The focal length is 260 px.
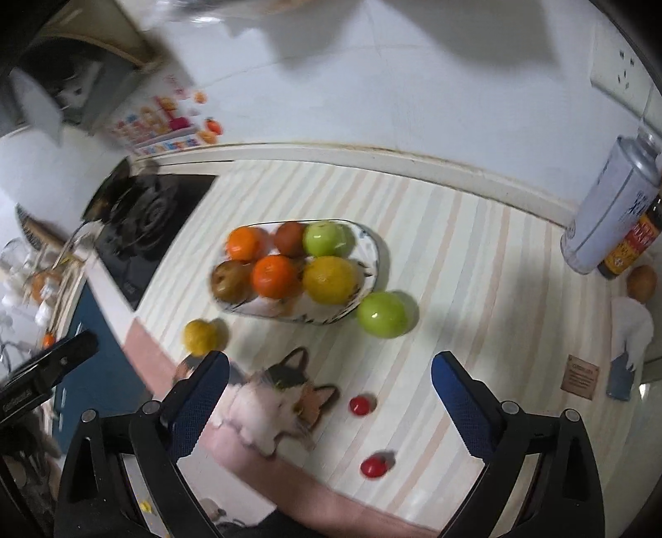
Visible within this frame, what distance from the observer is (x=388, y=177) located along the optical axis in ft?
1.349

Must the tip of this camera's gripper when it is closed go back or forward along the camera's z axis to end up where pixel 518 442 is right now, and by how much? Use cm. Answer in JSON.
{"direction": "back", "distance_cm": 8.1}

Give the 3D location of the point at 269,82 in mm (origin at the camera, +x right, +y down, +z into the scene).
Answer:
(-100, -334, 325)

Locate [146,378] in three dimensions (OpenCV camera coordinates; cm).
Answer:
(-36.7, 19.5, 39.0)

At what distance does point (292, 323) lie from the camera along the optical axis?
1.154 ft

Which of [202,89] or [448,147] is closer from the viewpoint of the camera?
[448,147]

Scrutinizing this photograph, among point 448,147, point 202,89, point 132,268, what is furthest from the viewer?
point 132,268

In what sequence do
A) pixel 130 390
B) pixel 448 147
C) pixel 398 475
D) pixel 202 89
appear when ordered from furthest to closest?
pixel 130 390, pixel 202 89, pixel 448 147, pixel 398 475

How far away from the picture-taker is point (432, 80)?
8.82 inches

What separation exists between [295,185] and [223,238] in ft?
0.571

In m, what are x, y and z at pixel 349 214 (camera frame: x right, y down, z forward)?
(0.032, -0.108, 0.402)

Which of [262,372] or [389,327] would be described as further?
[262,372]

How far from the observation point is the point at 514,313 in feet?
0.875

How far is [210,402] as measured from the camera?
0.087 meters

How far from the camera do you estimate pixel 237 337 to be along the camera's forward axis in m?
0.368

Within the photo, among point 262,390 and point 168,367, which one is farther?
point 168,367

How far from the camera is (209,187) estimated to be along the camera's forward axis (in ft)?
1.847

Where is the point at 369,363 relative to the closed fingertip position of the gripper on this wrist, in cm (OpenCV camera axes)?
(4.8, 6.4, 17.1)

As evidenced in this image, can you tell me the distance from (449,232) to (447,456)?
0.985 ft

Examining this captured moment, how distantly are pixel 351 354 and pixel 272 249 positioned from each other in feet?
0.682

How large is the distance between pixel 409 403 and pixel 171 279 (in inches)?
19.72

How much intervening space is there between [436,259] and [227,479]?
1.466 feet

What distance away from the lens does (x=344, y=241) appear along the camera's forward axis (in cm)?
33.4

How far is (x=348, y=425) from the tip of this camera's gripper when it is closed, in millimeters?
201

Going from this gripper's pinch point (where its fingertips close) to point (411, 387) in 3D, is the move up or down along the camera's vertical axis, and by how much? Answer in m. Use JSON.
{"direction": "down", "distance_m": 0.089}

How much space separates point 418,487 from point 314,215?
0.431 metres

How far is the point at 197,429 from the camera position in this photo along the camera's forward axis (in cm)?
7.4
